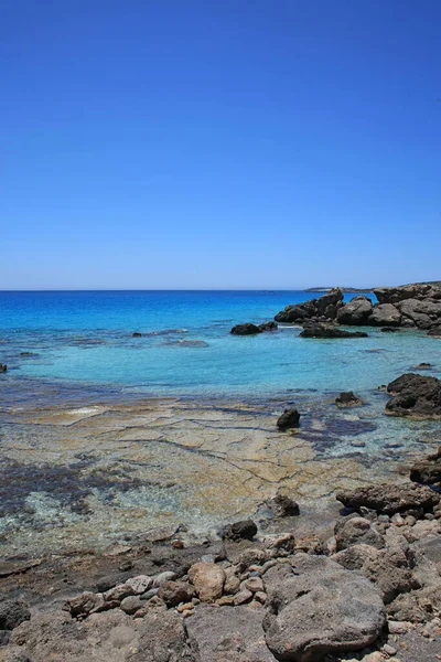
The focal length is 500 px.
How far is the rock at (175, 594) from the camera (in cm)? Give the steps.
Opposite edges: (157, 594), (194, 594)
Real size ≈ 39.0 cm
Size in pixels = 194 − 157 = 37 px
Depth = focal length × real size ÷ size in pixels = 500 × 39.0 ÷ 37 = 527.0 cm
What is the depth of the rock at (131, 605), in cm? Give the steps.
Opposite edges: (122, 611), (139, 596)
Real size ≈ 23.1 cm
Size in pixels = √((139 − 122)² + (611 − 596)²) = 23 px
Depth = focal length × real size ÷ size in pixels = 500 × 23.1 ÷ 23 = 502.2 cm
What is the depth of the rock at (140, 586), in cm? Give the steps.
Opposite edges: (124, 583), (152, 583)
Real size ≈ 31.8 cm
Size in pixels = 152 − 124 = 28 px
Depth = focal length × real size ÷ size in pixels = 500 × 31.8 ÷ 28 = 567.9 cm
